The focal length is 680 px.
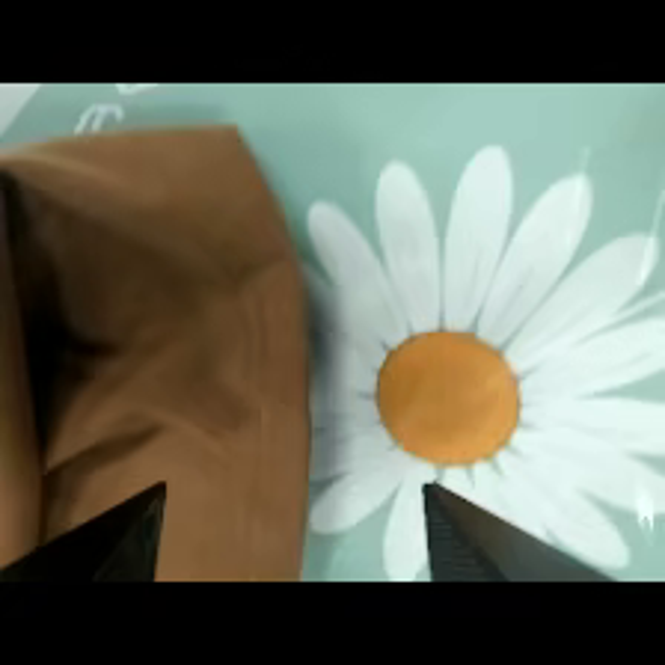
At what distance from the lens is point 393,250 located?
0.18 m

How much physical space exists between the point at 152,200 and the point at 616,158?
12.1 centimetres

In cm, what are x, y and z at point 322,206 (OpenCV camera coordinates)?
(0.9, -4.5, 18.5)

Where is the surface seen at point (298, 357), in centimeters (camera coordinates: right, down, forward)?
(0.3, -0.3, 19.8)

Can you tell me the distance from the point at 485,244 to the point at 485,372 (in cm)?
3.5

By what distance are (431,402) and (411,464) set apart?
2.3 centimetres

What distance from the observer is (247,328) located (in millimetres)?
201

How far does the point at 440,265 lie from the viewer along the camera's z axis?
180mm

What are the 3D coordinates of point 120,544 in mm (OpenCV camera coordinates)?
(-38, 40, 154)

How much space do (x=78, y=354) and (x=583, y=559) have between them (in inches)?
6.58

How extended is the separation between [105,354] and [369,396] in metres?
0.09

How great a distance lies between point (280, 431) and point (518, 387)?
0.07 metres

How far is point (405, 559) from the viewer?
219 millimetres

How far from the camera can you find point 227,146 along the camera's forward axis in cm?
18.5

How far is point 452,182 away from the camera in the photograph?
17.1cm

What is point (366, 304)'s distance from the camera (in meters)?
0.19

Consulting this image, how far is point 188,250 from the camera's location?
0.653 ft

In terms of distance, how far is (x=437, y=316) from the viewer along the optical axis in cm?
18.5
